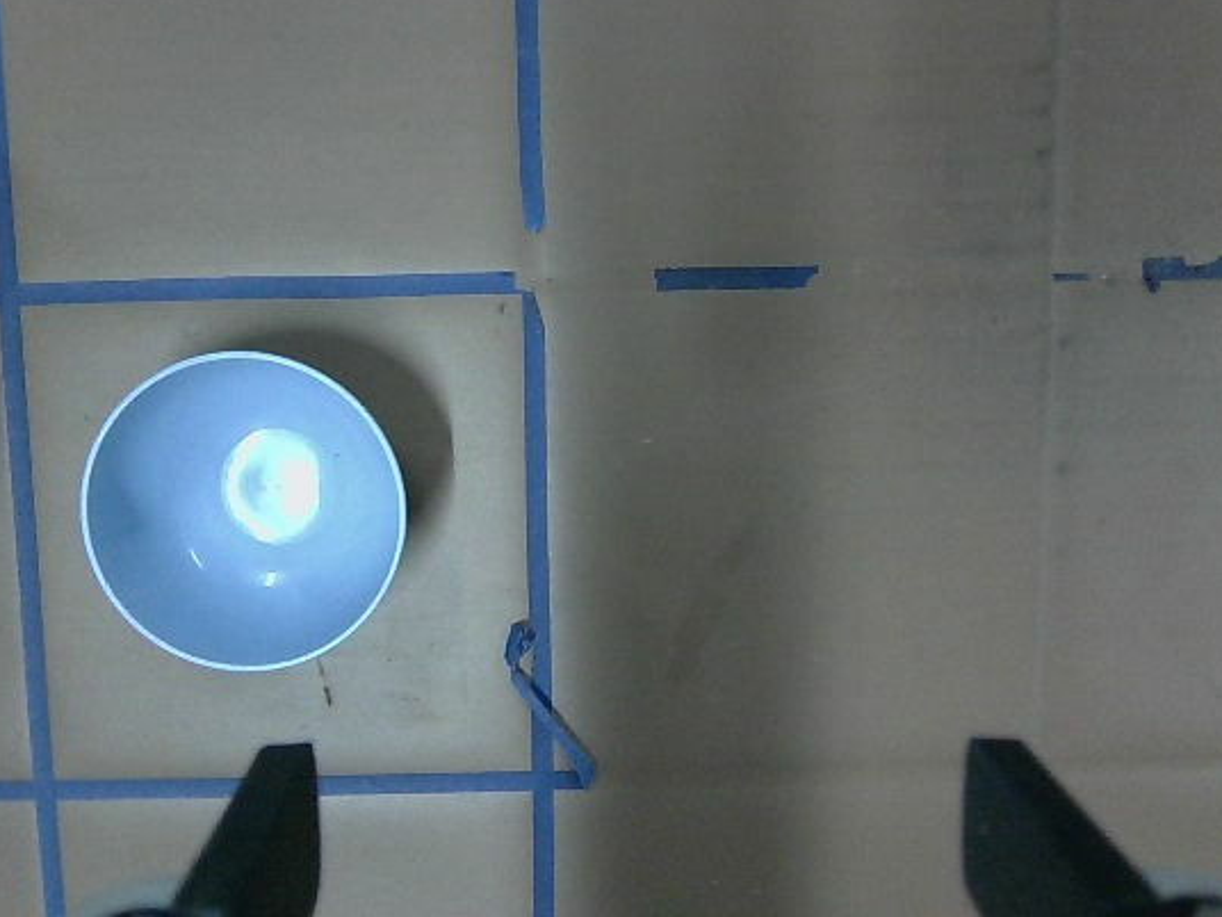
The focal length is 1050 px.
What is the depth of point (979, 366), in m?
0.486
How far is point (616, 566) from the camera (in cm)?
49.8
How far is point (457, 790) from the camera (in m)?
0.510
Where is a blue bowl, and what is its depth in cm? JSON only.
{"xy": [242, 482], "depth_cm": 49.5}
